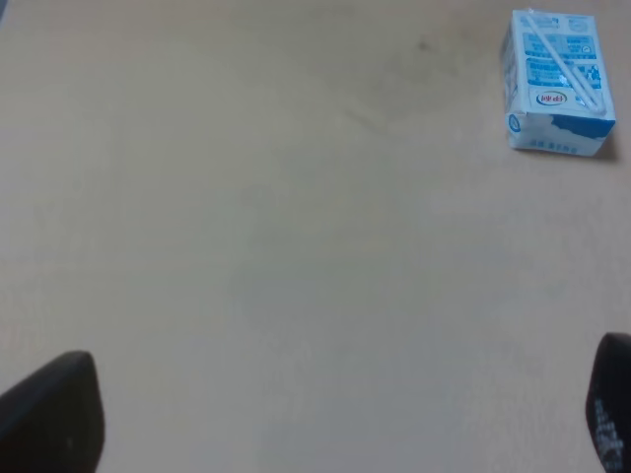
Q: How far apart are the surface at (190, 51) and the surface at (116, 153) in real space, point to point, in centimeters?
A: 11.7
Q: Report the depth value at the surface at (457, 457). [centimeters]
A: 33.2
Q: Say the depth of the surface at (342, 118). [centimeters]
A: 46.4
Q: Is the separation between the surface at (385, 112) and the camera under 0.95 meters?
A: yes
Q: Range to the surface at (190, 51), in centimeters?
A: 50.2
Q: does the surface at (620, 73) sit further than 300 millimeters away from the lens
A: yes
